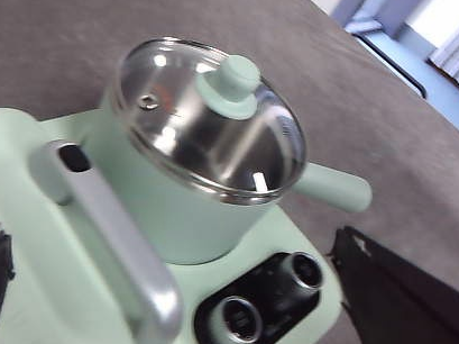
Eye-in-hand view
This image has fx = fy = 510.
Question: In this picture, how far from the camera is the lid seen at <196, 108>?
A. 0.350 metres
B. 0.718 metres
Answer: A.

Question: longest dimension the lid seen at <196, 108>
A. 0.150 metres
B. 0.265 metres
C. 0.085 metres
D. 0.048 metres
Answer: A.

